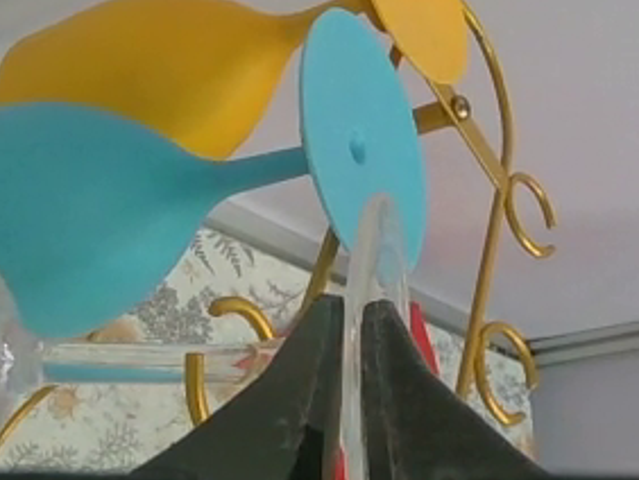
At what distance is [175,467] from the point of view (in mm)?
80

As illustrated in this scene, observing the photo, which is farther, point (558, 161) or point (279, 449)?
point (558, 161)

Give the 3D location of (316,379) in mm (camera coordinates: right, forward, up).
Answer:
(0, 105, -16)

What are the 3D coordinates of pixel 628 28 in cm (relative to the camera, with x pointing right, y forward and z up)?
(17.7, 49.0, 12.1)

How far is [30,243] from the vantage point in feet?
0.84

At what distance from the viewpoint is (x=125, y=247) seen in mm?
260

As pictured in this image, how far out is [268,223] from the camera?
74.8 centimetres

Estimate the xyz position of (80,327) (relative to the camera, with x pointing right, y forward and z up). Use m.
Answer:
(-0.073, 0.273, -0.026)

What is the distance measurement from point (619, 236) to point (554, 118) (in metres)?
0.24

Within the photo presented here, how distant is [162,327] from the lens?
0.63m

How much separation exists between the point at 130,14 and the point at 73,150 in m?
0.08

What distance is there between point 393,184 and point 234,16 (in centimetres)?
10.4

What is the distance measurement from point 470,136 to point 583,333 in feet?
2.68

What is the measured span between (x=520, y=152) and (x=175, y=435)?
315 mm

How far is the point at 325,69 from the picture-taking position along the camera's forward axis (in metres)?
0.23

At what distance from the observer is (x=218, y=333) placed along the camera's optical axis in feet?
2.21

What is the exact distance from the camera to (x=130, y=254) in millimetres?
261

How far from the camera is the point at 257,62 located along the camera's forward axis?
1.039 feet

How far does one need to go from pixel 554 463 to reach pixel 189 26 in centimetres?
89.5

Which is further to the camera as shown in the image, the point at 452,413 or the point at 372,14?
the point at 372,14

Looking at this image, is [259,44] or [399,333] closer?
[399,333]

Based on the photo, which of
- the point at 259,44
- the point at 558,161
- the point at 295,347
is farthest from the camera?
the point at 558,161

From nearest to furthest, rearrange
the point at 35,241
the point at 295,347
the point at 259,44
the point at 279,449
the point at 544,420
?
1. the point at 279,449
2. the point at 295,347
3. the point at 35,241
4. the point at 259,44
5. the point at 544,420
